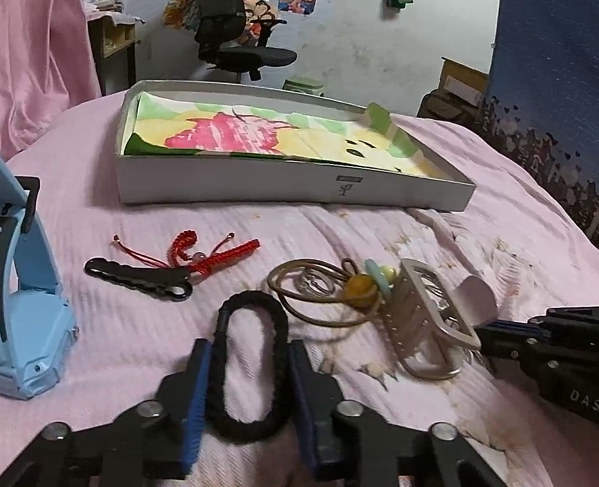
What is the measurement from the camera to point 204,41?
1357 mm

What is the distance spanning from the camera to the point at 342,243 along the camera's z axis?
197 millimetres

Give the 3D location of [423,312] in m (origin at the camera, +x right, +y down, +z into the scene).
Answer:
(0.058, 0.030, 0.136)

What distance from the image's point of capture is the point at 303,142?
33.7 centimetres

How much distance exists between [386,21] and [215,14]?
4.325 ft

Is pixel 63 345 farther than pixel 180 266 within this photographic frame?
No

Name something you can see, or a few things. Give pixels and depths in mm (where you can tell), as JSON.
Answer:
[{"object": "shallow white box", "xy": [296, 190], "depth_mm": 222}, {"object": "black clip", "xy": [138, 278], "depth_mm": 135}, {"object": "office chair", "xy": [234, 32]}, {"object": "red braided bracelet", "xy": [227, 255]}, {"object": "black braided hair tie", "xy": [249, 369]}, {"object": "blue watch", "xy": [11, 301]}]

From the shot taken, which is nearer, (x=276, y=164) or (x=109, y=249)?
(x=109, y=249)

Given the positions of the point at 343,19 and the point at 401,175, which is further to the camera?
the point at 343,19

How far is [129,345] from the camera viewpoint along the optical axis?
0.342 ft

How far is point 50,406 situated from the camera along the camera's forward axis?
0.235ft

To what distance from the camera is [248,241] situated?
0.169 m

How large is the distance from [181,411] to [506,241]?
33.4 cm

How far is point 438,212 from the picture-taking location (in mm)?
299

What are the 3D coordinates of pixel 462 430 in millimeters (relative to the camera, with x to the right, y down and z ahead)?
(70, 72, 101)

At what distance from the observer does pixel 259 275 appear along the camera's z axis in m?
0.156

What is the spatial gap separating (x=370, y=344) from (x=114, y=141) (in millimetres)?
274

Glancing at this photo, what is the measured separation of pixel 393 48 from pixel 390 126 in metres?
2.195
